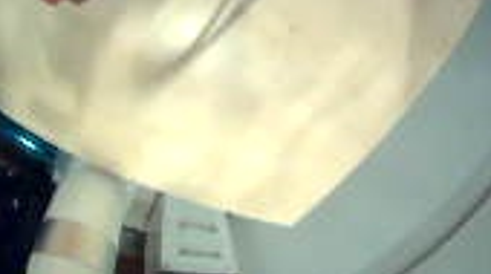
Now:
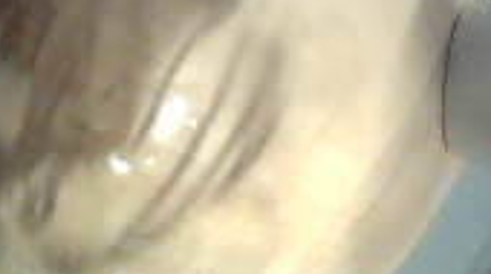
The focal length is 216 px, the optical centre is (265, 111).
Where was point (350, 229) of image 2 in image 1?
out of view
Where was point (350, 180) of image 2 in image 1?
out of view
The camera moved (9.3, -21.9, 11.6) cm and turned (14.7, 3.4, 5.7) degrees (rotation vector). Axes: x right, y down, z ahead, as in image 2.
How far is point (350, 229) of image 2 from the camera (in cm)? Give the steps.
Match in image 1: out of view, so can't triangulate
Depth by eye ≈ 14.5 cm
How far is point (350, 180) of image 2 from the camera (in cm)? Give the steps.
Match in image 1: out of view, so can't triangulate
Depth by eye ≈ 12.9 cm
